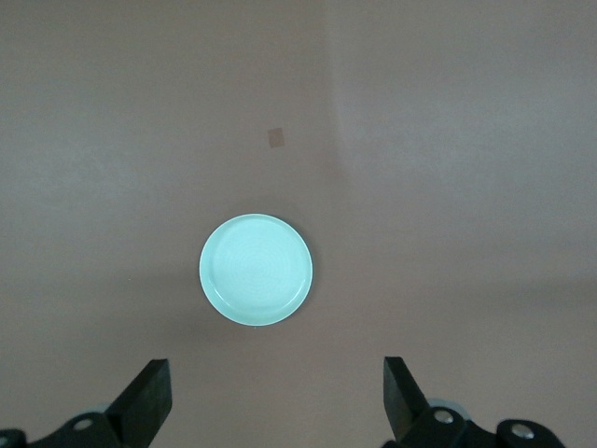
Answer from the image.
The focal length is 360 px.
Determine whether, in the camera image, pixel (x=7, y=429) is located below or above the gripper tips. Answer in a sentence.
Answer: In the camera image, pixel (x=7, y=429) is below the gripper tips.
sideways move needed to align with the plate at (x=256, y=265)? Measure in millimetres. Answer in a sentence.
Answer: Lining my fingers up with the plate at (x=256, y=265) takes a sideways move of 66 mm to the left.
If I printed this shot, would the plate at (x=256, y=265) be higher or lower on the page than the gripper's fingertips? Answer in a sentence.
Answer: In the shot, the plate at (x=256, y=265) appears higher than the gripper's fingertips.
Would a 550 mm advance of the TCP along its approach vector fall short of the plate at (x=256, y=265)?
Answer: nope
